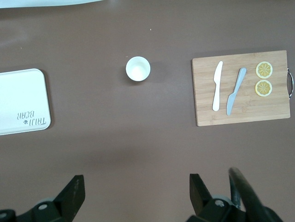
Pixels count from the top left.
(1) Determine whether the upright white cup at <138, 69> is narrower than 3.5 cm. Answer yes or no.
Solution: No
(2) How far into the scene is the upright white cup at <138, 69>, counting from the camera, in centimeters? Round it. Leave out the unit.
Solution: 61
